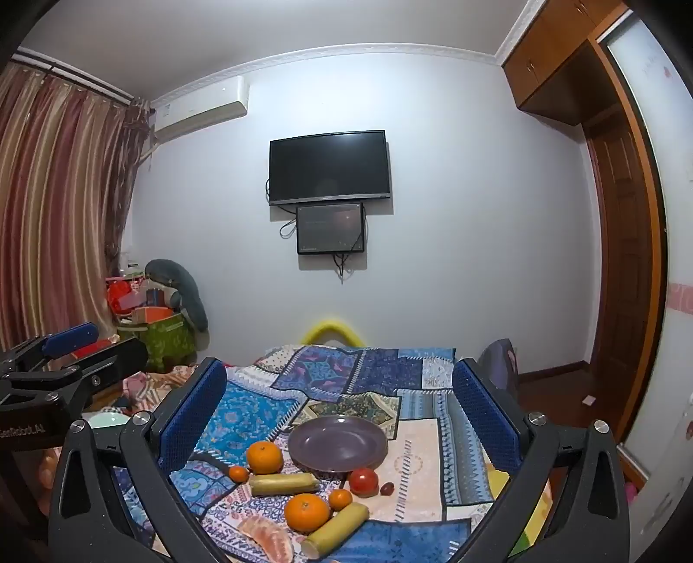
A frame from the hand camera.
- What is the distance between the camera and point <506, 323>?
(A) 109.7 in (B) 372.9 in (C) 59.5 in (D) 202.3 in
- (C) 59.5 in
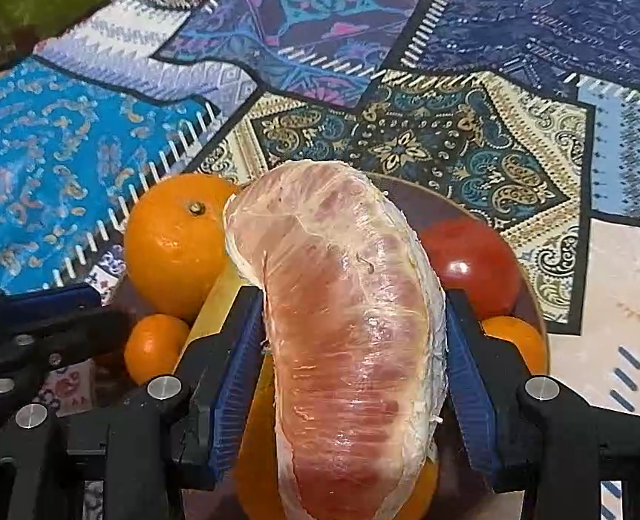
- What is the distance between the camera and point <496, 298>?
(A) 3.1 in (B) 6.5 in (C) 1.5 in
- (B) 6.5 in
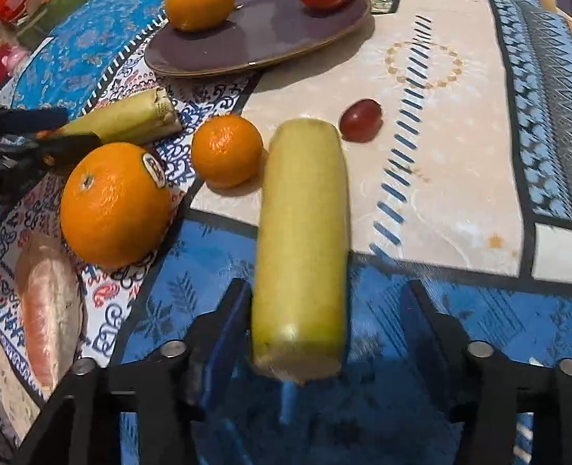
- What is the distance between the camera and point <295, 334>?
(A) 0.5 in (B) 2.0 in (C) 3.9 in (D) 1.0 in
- (C) 3.9 in
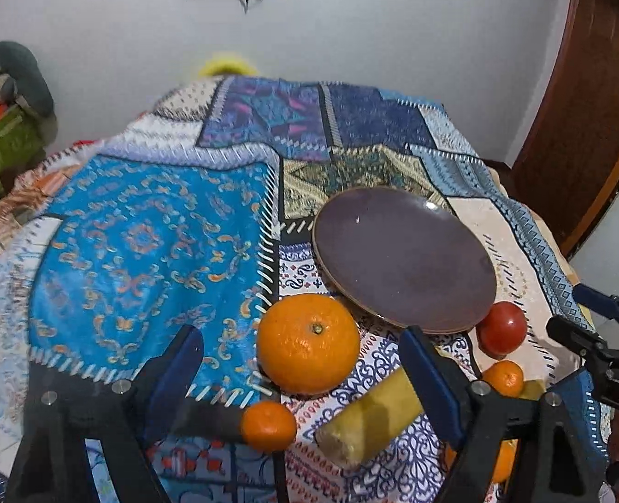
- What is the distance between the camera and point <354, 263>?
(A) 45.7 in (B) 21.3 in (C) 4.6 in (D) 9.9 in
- (D) 9.9 in
